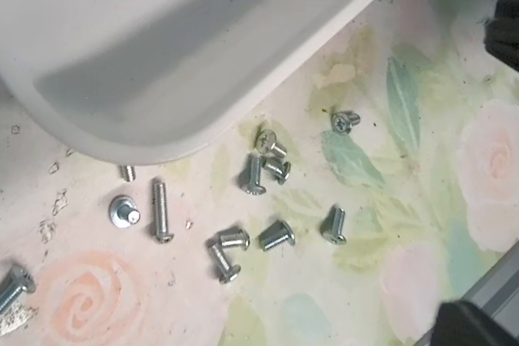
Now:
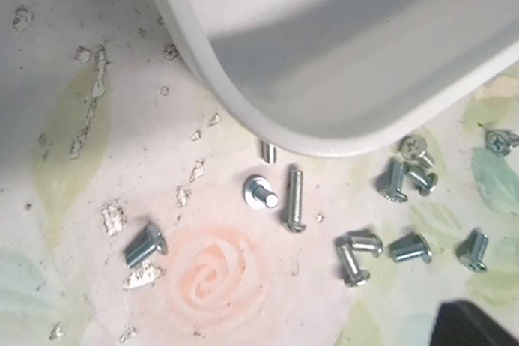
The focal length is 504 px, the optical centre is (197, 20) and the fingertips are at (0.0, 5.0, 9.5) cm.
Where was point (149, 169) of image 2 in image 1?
[8, 210]
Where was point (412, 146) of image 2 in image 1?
[264, 140]
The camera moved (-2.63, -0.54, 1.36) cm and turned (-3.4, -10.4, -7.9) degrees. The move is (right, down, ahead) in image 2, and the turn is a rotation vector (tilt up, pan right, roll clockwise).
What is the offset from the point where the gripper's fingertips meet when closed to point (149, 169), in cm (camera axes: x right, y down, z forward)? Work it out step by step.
Match in image 1: (8, 210)
Lens distortion: small
Corrected for the turn = (8, 210) rotated by (3.4, 10.4, 7.9) degrees = (89, 148)
Disparity in x = 89 − 149 = -60 px
Pixels from centre = 89 − 197 = -108 px
Depth = (focal length × move right − pixels from centre × move ahead) / disparity = (504 × (-2.63) − (-108) × 1.36) / (-60) = (-1325.52 − (-146.88)) / (-60) = -1178.64 / (-60) = 19.6 cm
Right of the camera ≈ -1.9 cm
Down from the camera ≈ 5.4 cm
From the fingertips = (right, down, depth) − fingertips = (-1.9, 5.4, 19.6) − (0.0, 5.0, 9.5) = (-1.9, 0.4, 10.1) cm
Would the fingertips close on that exact spot? no
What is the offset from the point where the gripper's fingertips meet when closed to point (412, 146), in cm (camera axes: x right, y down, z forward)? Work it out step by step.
Match in image 1: (264, 140)
Lens distortion: small
Corrected for the turn = (264, 140) rotated by (3.4, 10.4, 7.9) degrees = (343, 127)
Disparity in x = 343 − 412 = -69 px
Pixels from centre = 343 − 197 = 146 px
Depth = (focal length × move right − pixels from centre × move ahead) / disparity = (504 × (-2.63) − 146 × 1.36) / (-69) = (-1325.52 − 198.56) / (-69) = -1524.08 / (-69) = 22.1 cm
Right of the camera ≈ 9.5 cm
Down from the camera ≈ 5.2 cm
From the fingertips = (right, down, depth) − fingertips = (9.5, 5.2, 22.1) − (0.0, 5.0, 9.5) = (9.5, 0.2, 12.6) cm
Would the fingertips close on that exact spot? no
